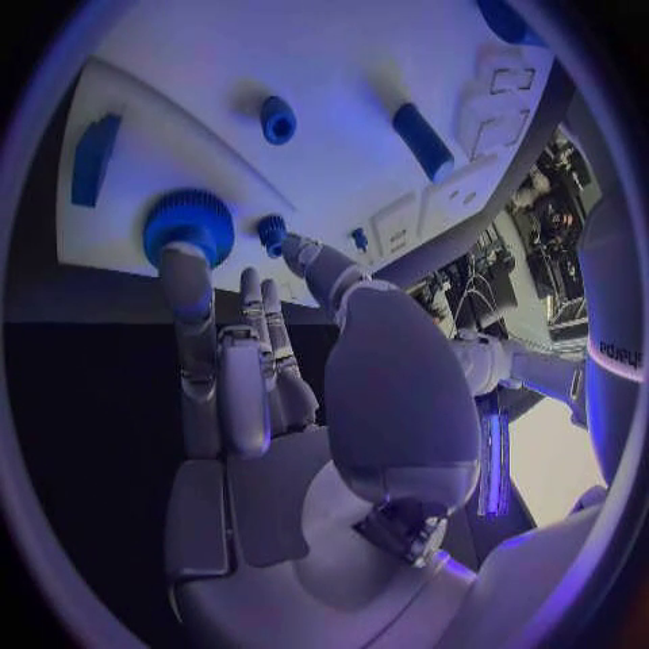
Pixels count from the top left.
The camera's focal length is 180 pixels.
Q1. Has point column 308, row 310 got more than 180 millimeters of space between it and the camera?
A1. yes

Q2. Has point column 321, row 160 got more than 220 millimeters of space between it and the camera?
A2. no

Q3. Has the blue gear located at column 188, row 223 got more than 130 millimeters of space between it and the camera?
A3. no

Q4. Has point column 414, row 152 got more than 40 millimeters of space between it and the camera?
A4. yes

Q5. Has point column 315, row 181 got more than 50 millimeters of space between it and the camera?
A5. yes

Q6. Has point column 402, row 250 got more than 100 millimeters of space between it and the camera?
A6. yes

